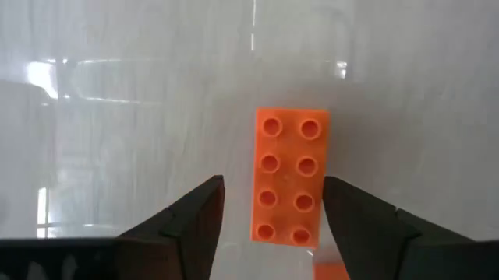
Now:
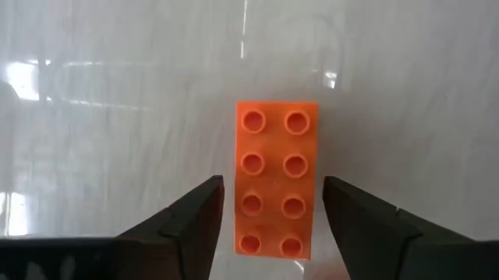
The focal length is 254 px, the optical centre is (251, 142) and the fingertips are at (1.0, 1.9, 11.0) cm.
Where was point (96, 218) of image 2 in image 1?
[127, 209]
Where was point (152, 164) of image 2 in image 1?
[175, 160]
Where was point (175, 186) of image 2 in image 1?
[195, 179]
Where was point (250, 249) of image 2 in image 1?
[265, 236]
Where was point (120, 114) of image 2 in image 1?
[140, 111]
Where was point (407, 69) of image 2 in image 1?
[409, 67]
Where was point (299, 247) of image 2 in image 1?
[308, 237]
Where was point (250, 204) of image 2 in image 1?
[266, 198]
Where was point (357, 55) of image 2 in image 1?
[363, 53]
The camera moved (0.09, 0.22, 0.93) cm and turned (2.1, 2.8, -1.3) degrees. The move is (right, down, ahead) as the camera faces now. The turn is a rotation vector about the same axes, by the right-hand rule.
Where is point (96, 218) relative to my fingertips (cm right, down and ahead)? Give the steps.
Match in image 1: (127, 209)
Lens distortion: small, but there's too little parallax to triangulate reliably
Estimated depth ~ 13.1 cm
Right of the camera = (x - centre x) * depth / focal length = (96 - 251) * 13.1 / 254 = -8.0 cm
Down from the camera = (y - centre y) * depth / focal length = (218 - 142) * 13.1 / 254 = 3.9 cm
From the fingertips = (right, down, depth) - fingertips = (-8.0, 3.9, 13.1) - (1.0, 1.9, 11.0) = (-9.0, 2.0, 2.1) cm
If I closed now, would that point be between the fingertips? no
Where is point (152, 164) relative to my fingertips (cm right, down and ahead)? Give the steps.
Match in image 1: (175, 160)
Lens distortion: small
Corrected for the turn = (175, 160) rotated by (-2.1, -2.8, 1.3) degrees = (160, 168)
Disparity in x = 160 - 152 = 8 px, too small to triangulate
Estimated depth ~ 12.3 cm
Right of the camera = (x - centre x) * depth / focal length = (152 - 251) * 12.3 / 254 = -4.8 cm
Down from the camera = (y - centre y) * depth / focal length = (164 - 142) * 12.3 / 254 = 1.1 cm
From the fingertips = (right, down, depth) - fingertips = (-4.8, 1.1, 12.3) - (1.0, 1.9, 11.0) = (-5.8, -0.8, 1.3) cm
If I closed now, would that point be between the fingertips? no
